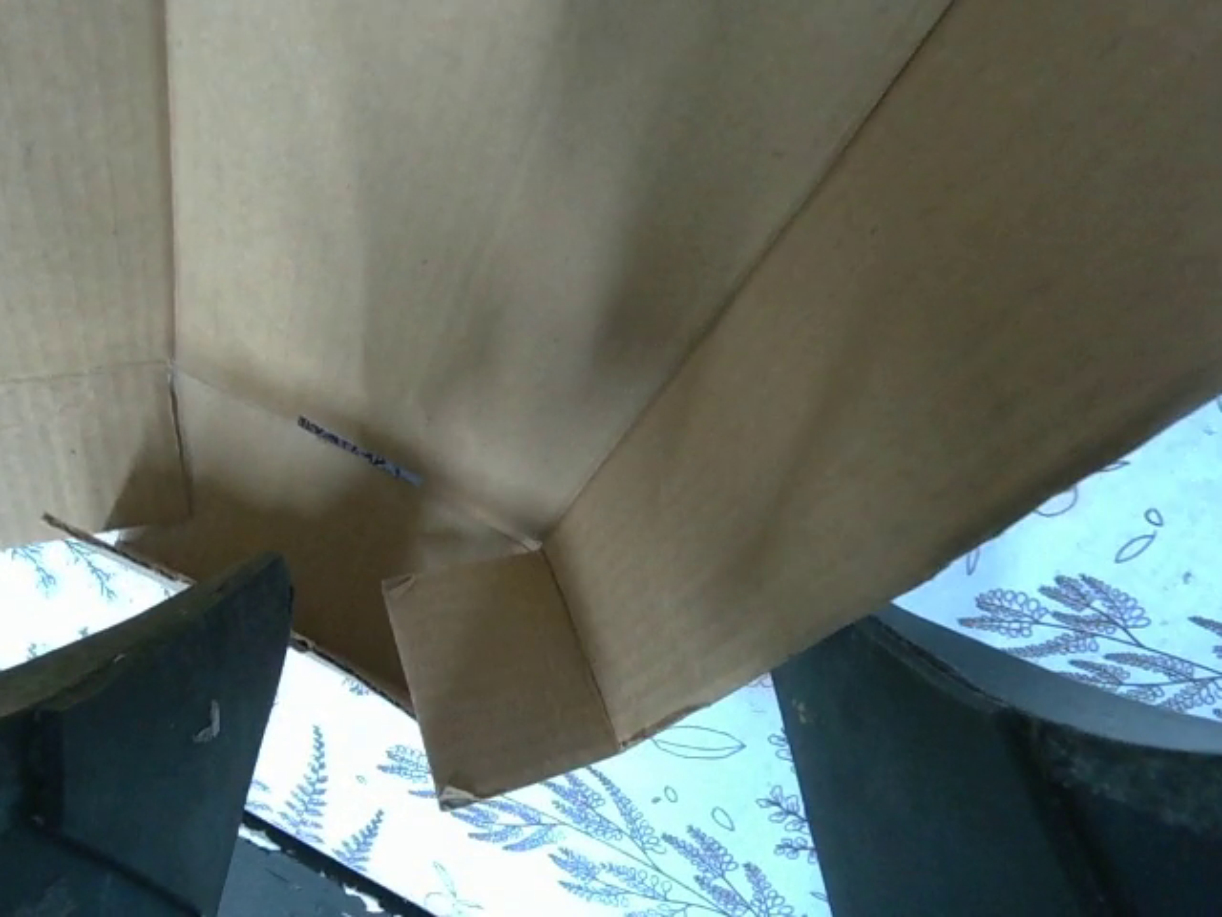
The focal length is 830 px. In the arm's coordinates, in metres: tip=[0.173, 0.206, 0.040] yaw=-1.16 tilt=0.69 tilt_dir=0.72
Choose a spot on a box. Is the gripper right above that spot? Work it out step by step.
Box: pixel (629, 415)
Going straight down, the gripper lands at: (546, 538)
Gap right in the image ≈ 0.018 m
Gap up in the image ≈ 0.028 m
Image right, in the arm's axes = (cos(yaw), sin(yaw)) = (cos(-1.16), sin(-1.16)) = (0.399, -0.917)
Image up, in the arm's axes = (-sin(yaw), cos(yaw)) = (0.917, 0.399)
Move = gap right · image right + gap up · image up = 0.018 · (0.399, -0.917) + 0.028 · (0.917, 0.399) = (0.033, -0.005) m
New position = tip + move = (0.173, 0.206) + (0.033, -0.005) = (0.206, 0.201) m
Length of the move = √(0.033² + (-0.005)²) = 0.033 m
Lined up (within 0.02 m)? 0.033 ≥ 0.02, so no
